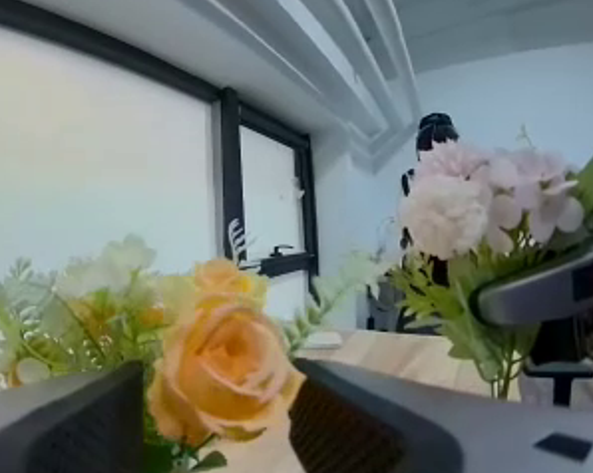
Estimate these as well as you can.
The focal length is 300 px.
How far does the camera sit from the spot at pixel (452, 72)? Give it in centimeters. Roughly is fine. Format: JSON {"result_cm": 256}
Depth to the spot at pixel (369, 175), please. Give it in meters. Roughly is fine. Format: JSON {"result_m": 2.77}
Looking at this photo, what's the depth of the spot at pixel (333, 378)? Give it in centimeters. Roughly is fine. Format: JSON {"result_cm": 9}
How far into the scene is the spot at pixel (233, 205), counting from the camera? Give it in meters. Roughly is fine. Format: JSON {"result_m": 1.31}
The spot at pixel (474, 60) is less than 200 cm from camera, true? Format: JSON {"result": false}
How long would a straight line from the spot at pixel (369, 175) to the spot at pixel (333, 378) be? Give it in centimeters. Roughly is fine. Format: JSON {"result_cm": 282}
